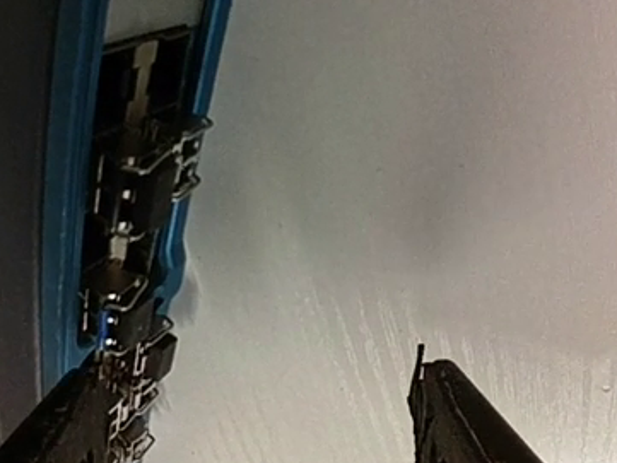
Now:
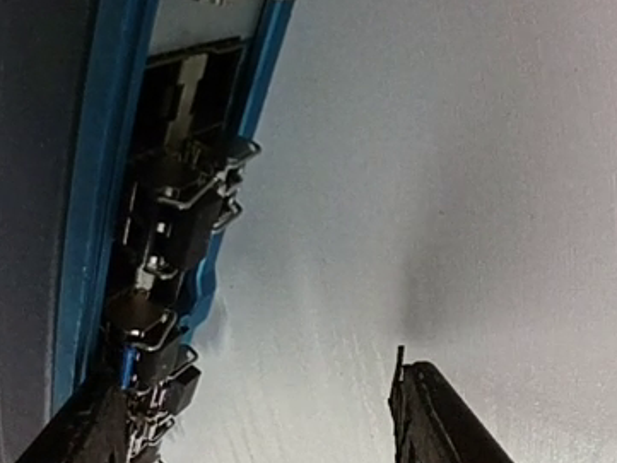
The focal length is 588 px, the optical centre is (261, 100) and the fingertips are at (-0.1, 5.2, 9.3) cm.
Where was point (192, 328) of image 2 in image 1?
[166, 300]
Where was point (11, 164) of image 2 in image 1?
out of view
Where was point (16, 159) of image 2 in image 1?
out of view
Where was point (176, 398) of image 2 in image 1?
[157, 364]
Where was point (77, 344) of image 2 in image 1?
[61, 308]
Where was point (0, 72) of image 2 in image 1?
out of view
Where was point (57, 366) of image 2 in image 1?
[44, 333]
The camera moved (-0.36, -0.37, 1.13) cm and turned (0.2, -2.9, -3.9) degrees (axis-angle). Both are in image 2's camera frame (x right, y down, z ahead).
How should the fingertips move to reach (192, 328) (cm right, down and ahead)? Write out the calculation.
Match in image 1: (166, 300)
Lens distortion: too large to triangulate
Depth ≈ 12.5 cm
Right of the camera ≈ -1.6 cm
Down from the camera ≈ 5.1 cm
From the fingertips = (right, down, depth) − fingertips = (-1.6, 5.1, 12.5) − (-0.1, 5.2, 9.3) = (-1.5, -0.1, 3.2) cm
Would the fingertips close on that exact spot? no
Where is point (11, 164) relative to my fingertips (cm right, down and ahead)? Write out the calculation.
Match in image 1: out of view, so can't triangulate
Depth ≈ 7.9 cm
Right of the camera ≈ -3.6 cm
Down from the camera ≈ 0.9 cm
From the fingertips = (right, down, depth) − fingertips = (-3.6, 0.9, 7.9) − (-0.1, 5.2, 9.3) = (-3.5, -4.3, -1.4) cm
Would the fingertips close on that exact spot? no
